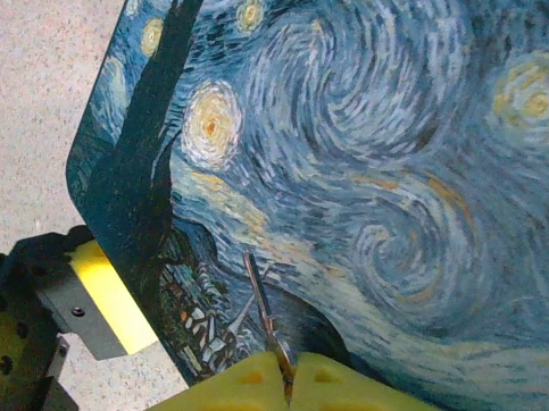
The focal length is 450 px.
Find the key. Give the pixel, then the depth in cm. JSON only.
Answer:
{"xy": [263, 305], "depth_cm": 10.5}

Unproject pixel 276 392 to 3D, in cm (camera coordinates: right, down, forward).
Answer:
(0.0, 3.1, 7.3)

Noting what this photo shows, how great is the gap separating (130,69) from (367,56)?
0.278 ft

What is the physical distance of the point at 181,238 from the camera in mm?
124

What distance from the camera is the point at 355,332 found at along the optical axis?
8.9cm

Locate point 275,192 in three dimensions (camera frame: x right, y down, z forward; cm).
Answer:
(0.0, -0.3, 10.3)

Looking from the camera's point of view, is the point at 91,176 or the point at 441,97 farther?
the point at 91,176

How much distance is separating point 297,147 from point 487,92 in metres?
0.040

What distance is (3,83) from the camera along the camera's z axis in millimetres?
405

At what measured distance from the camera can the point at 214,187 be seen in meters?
0.116

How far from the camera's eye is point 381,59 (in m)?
0.087

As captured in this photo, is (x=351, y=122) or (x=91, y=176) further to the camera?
(x=91, y=176)

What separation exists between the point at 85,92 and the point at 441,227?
294 mm

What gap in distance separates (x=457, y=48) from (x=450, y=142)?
0.017 metres

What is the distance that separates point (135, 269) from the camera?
0.452 ft

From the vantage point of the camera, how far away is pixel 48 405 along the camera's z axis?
17.1 centimetres

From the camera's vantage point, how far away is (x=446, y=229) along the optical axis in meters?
0.078

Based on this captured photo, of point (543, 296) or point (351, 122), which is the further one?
point (351, 122)
